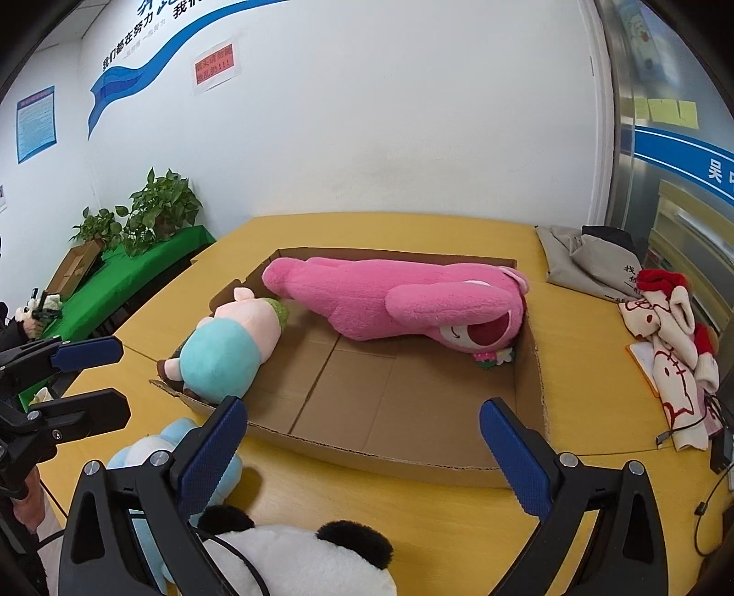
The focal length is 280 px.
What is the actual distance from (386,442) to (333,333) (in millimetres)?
200

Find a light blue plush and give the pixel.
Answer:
(142, 454)

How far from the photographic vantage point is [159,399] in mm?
356

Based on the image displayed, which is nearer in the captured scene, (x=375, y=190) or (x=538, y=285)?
(x=538, y=285)

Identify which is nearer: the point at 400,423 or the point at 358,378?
the point at 400,423

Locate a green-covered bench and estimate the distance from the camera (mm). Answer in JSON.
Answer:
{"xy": [128, 275], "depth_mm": 865}

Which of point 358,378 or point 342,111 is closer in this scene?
point 358,378

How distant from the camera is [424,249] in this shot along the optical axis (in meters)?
0.68

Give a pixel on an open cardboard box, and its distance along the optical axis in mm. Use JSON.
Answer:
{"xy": [367, 463], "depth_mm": 231}

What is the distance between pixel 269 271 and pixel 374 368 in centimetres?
20.5

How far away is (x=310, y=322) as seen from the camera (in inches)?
18.37

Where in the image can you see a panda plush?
[293, 559]

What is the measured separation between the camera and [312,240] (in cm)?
78.5

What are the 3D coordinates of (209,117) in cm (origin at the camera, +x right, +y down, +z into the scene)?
(-63.6, -82.6, 82.5)

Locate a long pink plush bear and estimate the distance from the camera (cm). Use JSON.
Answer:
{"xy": [403, 302], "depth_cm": 31.3}

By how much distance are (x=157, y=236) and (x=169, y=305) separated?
0.75m

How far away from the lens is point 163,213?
0.97 meters

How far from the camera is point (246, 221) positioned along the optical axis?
1100 mm

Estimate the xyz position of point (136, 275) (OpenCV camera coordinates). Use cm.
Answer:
(-95.2, -17.2, 89.7)

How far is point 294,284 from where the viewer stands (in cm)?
38.2

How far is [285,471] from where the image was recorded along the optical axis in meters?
0.27

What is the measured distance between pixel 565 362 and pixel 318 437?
368 mm
